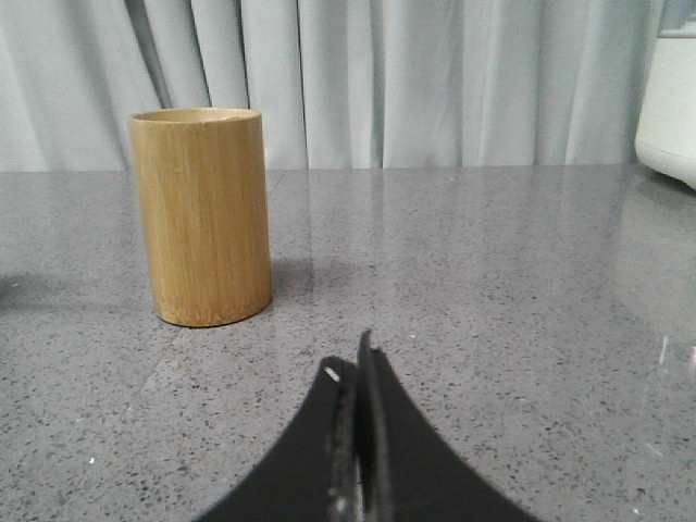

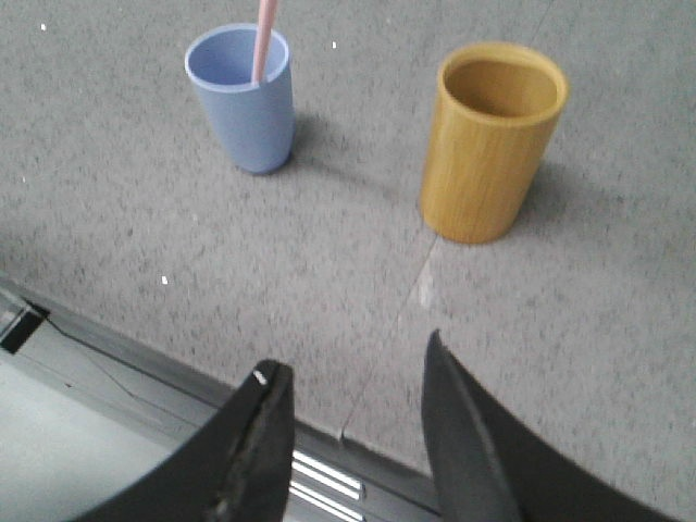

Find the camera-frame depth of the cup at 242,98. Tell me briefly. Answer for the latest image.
Looks like 38.8 cm.
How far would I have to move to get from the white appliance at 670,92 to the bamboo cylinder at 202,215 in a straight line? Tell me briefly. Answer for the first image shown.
54.1 cm
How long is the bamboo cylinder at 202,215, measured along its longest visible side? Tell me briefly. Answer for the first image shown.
close to 15.0 cm
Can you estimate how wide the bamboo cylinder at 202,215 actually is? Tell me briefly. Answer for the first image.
Approximately 7.8 cm.
